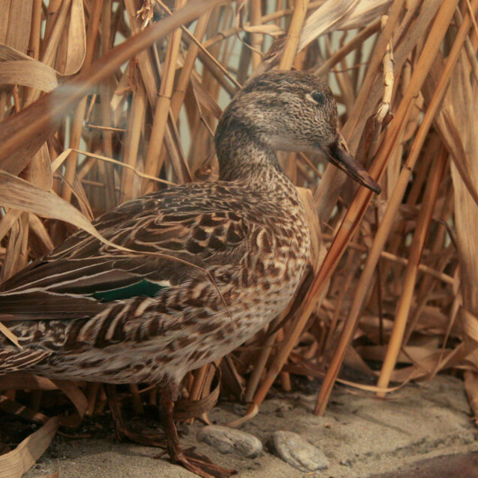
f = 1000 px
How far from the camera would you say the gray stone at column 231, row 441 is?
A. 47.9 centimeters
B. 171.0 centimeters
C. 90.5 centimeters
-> A.
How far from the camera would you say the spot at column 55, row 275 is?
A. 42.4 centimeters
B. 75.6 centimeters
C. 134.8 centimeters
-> A.
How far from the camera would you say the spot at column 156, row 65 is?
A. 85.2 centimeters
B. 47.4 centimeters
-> B.
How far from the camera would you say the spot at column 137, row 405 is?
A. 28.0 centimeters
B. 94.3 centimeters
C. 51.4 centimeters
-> C.
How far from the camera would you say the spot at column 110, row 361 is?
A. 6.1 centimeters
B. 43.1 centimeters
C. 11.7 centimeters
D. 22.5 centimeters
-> B.
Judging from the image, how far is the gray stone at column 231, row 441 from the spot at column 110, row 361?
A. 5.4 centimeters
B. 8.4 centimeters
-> B.
